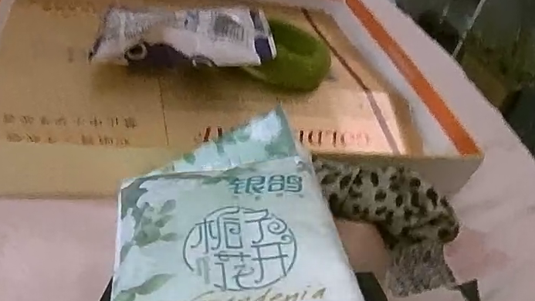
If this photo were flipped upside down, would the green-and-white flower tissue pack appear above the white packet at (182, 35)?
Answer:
yes
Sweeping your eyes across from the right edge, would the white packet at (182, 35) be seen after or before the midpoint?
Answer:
after
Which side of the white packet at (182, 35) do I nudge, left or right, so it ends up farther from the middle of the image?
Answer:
right
